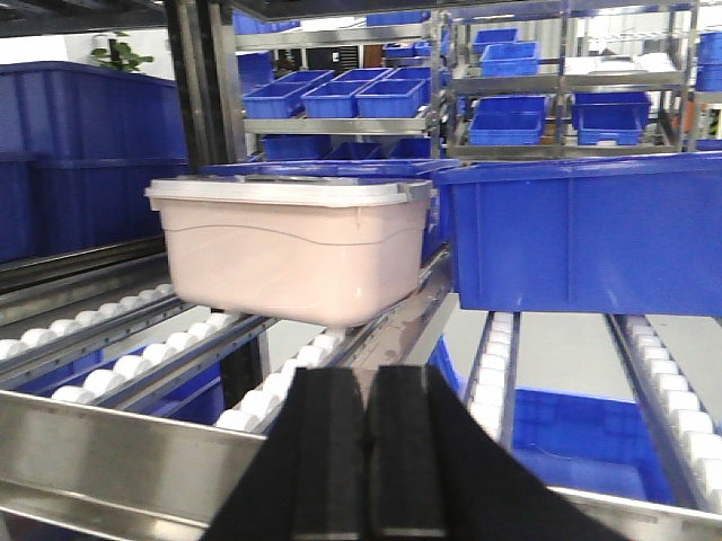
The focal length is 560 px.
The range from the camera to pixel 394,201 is 56.3 cm.
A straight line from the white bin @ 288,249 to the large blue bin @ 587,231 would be 33.6 cm long.
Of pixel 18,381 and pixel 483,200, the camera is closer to pixel 18,381.
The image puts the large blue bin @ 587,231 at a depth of 63.3 cm.
